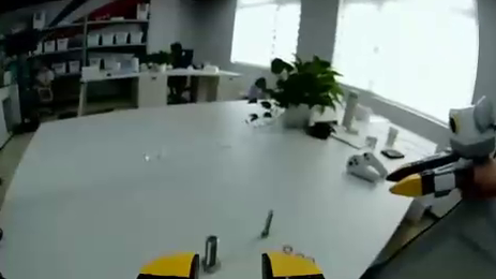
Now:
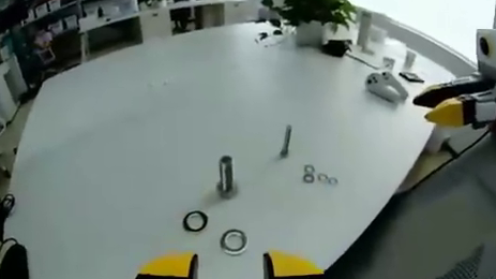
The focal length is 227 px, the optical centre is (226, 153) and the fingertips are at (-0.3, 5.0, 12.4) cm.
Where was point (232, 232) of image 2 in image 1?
out of view
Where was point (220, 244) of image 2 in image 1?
out of view
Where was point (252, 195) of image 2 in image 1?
[233, 270]
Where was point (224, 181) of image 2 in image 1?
[208, 257]
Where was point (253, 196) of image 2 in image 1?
[234, 271]
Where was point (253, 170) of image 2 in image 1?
[235, 247]
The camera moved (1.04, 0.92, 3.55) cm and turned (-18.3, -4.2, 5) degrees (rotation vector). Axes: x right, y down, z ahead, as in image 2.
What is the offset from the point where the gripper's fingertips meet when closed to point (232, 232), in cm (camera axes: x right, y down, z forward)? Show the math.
In image 1: out of view, so can't triangulate
Depth ≈ 29.3 cm
Right of the camera ≈ 0.9 cm
Down from the camera ≈ 10.6 cm
From the fingertips = (right, down, depth) - fingertips = (0.9, 10.6, 29.3) - (-0.3, 5.0, 12.4) = (1.2, 5.6, 16.9) cm
Between the fingers? no
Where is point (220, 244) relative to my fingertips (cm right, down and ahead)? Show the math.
In image 1: out of view, so can't triangulate
Depth ≈ 28.0 cm
Right of the camera ≈ -0.8 cm
Down from the camera ≈ 11.8 cm
From the fingertips = (right, down, depth) - fingertips = (-0.8, 11.8, 28.0) - (-0.3, 5.0, 12.4) = (-0.5, 6.8, 15.6) cm
Between the fingers? no
